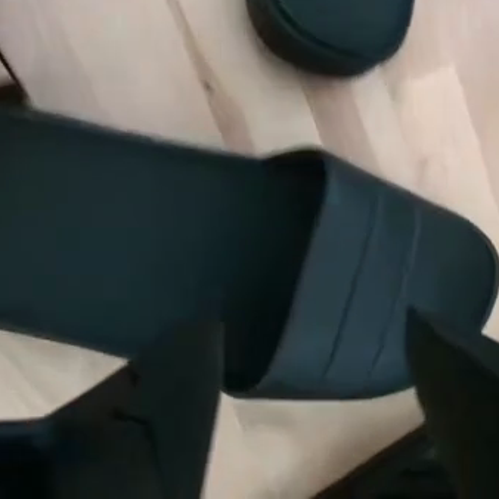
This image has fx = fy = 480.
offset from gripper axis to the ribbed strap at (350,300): 2.0 cm right and 3.1 cm down
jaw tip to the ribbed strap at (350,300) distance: 8.1 cm
